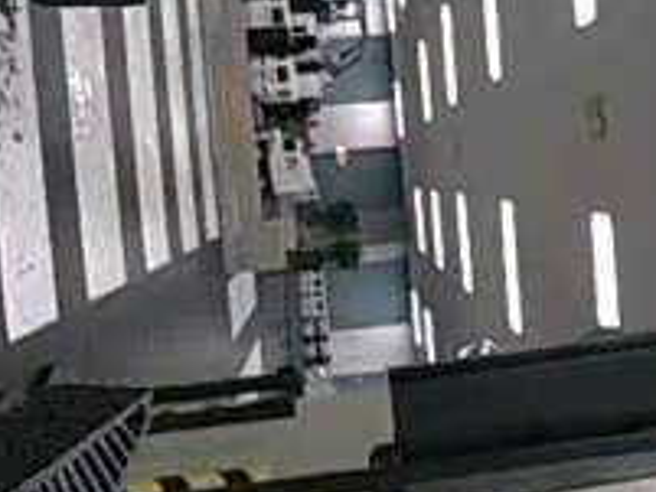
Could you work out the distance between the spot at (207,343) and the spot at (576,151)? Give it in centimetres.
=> 311 cm
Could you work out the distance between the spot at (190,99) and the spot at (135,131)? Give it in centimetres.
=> 167 cm
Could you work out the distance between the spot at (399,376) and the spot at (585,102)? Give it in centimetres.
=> 321 cm
